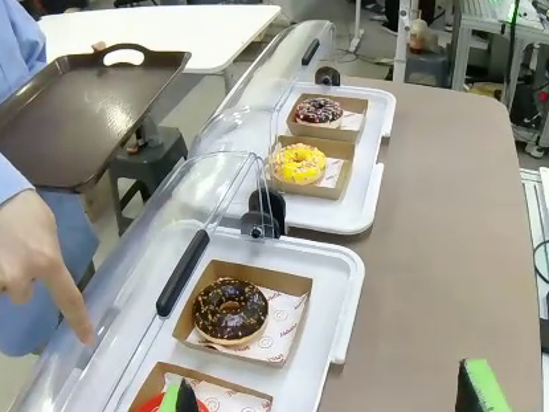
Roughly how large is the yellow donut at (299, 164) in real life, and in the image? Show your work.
Actual span ≈ 8.7 cm
Opposite edges: (271, 164), (324, 164)
Span in the image = 324 - 271 = 53 px
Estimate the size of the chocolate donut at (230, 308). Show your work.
Actual span ≈ 9.0 cm
Opposite edges: (193, 311), (267, 311)
Span in the image = 267 - 193 = 74 px
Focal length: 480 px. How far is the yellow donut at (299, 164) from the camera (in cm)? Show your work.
Depth = focal length × actual span / span in the image = 480 × 8.7 / 53 = 78.8 cm
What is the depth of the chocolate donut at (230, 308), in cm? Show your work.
Depth = focal length × actual span / span in the image = 480 × 9.0 / 74 = 58.4 cm
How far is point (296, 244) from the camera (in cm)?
65.9
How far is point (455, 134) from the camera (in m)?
0.90
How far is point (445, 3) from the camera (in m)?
2.78
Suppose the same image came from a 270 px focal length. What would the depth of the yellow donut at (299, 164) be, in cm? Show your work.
Depth = focal length × actual span / span in the image = 270 × 8.7 / 53 = 44.3 cm
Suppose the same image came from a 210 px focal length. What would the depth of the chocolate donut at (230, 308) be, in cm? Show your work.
Depth = focal length × actual span / span in the image = 210 × 9.0 / 74 = 25.5 cm
